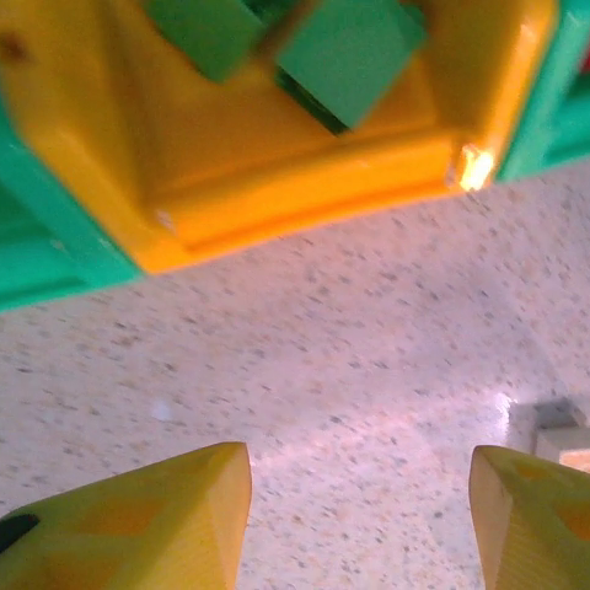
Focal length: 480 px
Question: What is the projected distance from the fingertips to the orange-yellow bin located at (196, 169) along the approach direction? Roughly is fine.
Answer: 0.10 metres more.

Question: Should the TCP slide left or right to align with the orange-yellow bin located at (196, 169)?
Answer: Looks like left.

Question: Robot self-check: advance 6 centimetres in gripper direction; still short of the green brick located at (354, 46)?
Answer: Yes

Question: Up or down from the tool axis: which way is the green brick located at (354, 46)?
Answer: It's up.

